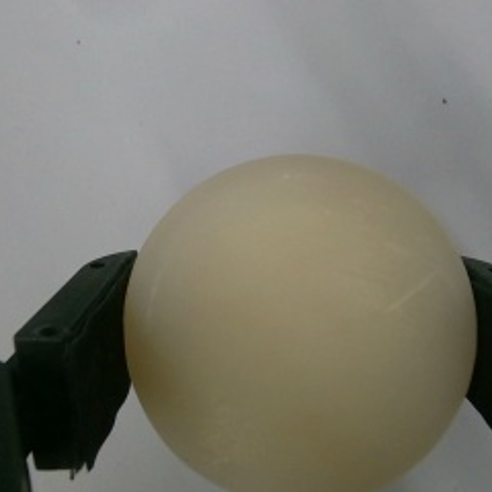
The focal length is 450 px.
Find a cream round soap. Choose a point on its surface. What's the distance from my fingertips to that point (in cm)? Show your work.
Where the fingertips would meet: pixel (280, 271), depth: about 11.2 cm
Cream round soap: pixel (302, 310), depth: about 7.3 cm
Forward = object depth - fingertip depth = 7.3 - 11.2 = -3.9 cm
Right of the fingertips: about 0.1 cm
Down from the fingertips: about 0.4 cm
Total distance = sqrt(forward^2 + right^2 + down^2) = sqrt((-3.9)^2 + 0.1^2 + 0.4^2) = 3.9 cm
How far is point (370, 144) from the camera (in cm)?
15.8
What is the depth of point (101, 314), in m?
0.074
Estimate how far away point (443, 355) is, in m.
0.077
